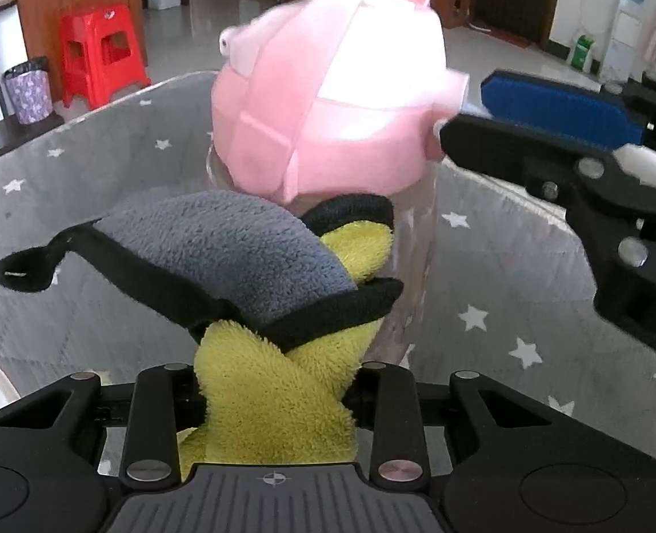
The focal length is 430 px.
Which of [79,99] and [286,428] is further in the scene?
[79,99]

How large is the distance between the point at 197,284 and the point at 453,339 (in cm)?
22.0

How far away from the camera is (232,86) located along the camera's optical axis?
0.449ft

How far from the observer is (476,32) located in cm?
395.6

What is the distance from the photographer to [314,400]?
0.299ft

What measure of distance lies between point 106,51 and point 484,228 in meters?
2.017

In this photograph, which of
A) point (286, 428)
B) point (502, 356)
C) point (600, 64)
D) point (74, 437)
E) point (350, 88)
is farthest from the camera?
point (600, 64)

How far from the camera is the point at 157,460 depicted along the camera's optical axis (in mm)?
63

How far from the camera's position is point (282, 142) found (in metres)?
0.126

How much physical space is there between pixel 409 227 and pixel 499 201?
0.904 feet

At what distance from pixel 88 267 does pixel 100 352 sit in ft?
0.264

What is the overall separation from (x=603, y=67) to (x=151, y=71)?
4.177 meters

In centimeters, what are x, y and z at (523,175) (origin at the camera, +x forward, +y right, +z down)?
(11.3, 5.7, -2.5)

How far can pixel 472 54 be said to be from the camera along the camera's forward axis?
10.556 ft

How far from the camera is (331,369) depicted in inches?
3.81

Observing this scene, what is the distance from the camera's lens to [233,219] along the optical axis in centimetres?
10.1

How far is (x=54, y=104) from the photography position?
1.770 metres

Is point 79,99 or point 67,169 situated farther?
point 79,99

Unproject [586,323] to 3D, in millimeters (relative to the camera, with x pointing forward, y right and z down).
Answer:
(298, 209, 47)

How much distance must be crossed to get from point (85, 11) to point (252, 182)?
2.188 m

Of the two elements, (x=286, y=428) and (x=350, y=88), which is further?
(x=350, y=88)

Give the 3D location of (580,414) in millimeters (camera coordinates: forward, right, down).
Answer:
(242, 174, 100)

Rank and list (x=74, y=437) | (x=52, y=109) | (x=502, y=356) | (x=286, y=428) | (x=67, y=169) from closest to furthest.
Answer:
1. (x=74, y=437)
2. (x=286, y=428)
3. (x=502, y=356)
4. (x=67, y=169)
5. (x=52, y=109)
